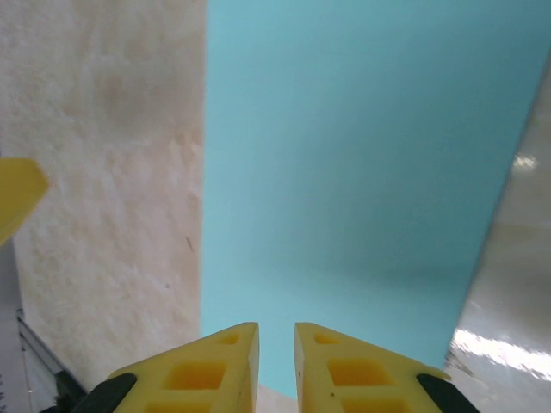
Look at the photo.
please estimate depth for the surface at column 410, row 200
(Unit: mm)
About 118 mm.
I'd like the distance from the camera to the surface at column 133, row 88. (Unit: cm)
Roughly 22.2 cm from the viewpoint.
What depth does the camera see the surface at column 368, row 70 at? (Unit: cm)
It's roughly 12.1 cm from the lens.
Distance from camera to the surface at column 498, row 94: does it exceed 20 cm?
no
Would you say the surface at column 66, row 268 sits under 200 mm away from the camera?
no
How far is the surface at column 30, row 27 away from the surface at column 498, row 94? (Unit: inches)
Roughly 16.0 in.
